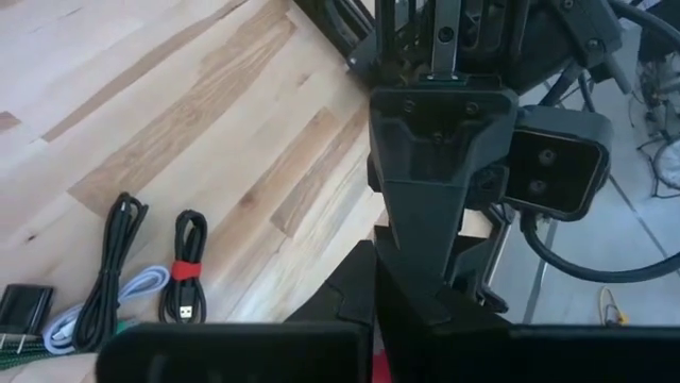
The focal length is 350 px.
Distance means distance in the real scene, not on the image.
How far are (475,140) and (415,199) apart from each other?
0.036 meters

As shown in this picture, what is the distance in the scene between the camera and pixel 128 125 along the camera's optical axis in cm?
38.0

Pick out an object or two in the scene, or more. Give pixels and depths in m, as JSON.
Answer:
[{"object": "black charger", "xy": [21, 309], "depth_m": 0.289}]

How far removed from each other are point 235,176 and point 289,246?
114 millimetres

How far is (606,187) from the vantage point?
2.985m

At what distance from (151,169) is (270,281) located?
190 mm

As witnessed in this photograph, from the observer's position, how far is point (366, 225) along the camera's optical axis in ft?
1.723

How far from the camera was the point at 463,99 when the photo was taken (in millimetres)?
137

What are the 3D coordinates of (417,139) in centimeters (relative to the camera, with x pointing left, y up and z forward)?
(-3.2, 2.3, 14.4)

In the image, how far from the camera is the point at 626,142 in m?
3.344

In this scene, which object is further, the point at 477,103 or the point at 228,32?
the point at 228,32

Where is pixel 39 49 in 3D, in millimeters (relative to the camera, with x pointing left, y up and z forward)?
(308, 148, 351)

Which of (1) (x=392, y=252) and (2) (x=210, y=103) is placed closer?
(1) (x=392, y=252)

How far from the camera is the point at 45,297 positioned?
0.302 metres

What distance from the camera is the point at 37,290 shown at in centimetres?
29.9

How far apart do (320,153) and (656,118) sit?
16.004 feet

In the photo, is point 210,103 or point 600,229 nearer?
point 210,103

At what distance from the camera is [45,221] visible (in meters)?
0.328
